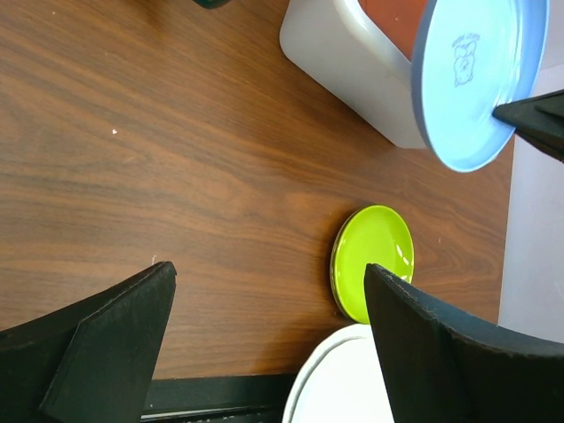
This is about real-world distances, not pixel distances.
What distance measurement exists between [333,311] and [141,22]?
1.175 ft

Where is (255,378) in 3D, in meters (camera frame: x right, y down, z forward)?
(-0.027, 0.172, 0.354)

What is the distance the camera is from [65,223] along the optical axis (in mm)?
255

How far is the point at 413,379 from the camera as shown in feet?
0.305

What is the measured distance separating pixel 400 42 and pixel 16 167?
41.4 cm

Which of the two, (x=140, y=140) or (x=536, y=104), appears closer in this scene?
(x=140, y=140)

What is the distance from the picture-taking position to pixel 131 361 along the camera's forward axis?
106mm

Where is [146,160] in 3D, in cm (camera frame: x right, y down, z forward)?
(-11.3, -4.2, 29.0)

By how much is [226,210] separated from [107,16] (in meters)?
0.185

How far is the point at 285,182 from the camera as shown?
37.8 cm

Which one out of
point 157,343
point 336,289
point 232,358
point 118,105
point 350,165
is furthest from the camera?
point 350,165

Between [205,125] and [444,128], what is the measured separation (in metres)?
0.223

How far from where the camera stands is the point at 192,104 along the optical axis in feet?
1.033

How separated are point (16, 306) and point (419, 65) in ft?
1.102

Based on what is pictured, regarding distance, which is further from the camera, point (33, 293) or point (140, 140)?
point (140, 140)

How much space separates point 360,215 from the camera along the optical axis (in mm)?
425

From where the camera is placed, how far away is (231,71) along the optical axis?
33.9 centimetres

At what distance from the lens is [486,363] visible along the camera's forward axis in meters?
0.060

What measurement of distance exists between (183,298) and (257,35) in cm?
27.2

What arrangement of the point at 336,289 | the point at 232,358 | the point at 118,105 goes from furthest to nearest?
1. the point at 336,289
2. the point at 232,358
3. the point at 118,105

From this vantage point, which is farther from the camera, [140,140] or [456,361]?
[140,140]

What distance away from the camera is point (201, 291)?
0.318 metres

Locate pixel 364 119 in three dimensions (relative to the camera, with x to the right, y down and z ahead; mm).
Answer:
(107, -120, 447)
